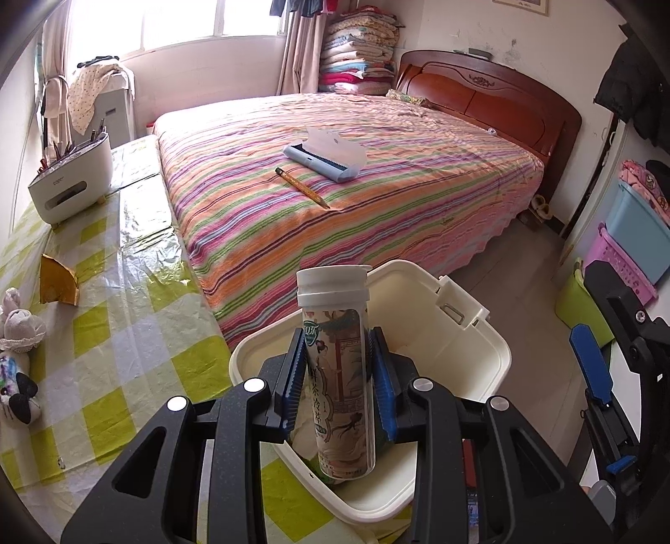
Of the point at x=237, y=265 and the point at x=194, y=465, which lies nearer to the camera? the point at x=194, y=465
Compared to the point at x=456, y=127, how much farther from the lens is the point at x=222, y=77 in millimeters? 623 mm
Quick one: depth of the point at x=296, y=374 in millimeters? 89 mm
Find the depth of the point at x=491, y=365. Give it in millimeters. 216 mm
Give me the range from the camera to the point at x=399, y=352. Give it in millimeters. 329 mm
